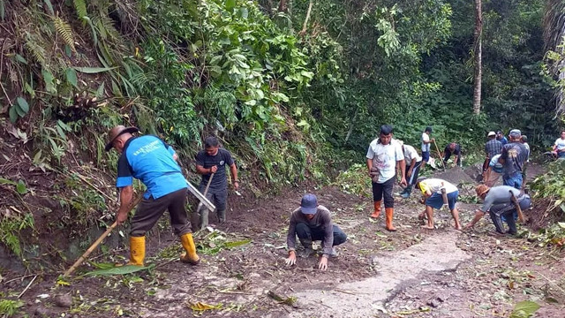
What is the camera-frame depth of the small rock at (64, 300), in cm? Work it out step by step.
Edge pixels: (53, 300), (73, 300)
Actual span across the view ≈ 17.9 cm
Span in the image = 73 - 53 = 20 px
Focal length ≈ 530 px
Distance = focal length × actual span / span in the image = 530 × 17.9 / 20 = 474.4 cm
